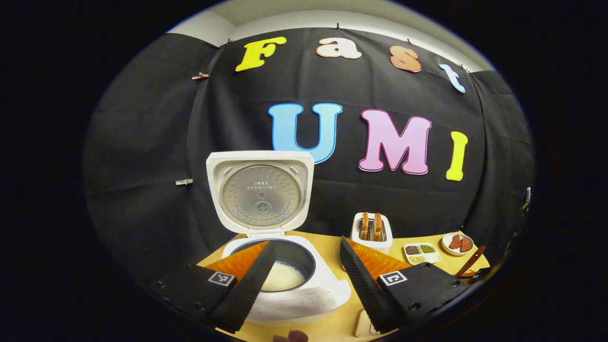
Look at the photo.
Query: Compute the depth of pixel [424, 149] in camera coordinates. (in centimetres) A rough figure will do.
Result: 54 cm
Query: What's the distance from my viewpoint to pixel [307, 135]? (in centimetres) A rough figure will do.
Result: 61 cm
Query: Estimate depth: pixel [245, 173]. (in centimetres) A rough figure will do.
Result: 30 cm
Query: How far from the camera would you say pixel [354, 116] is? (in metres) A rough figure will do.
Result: 0.57 m
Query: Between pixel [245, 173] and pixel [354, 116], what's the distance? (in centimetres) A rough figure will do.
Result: 50 cm
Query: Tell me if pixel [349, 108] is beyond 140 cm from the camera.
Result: No
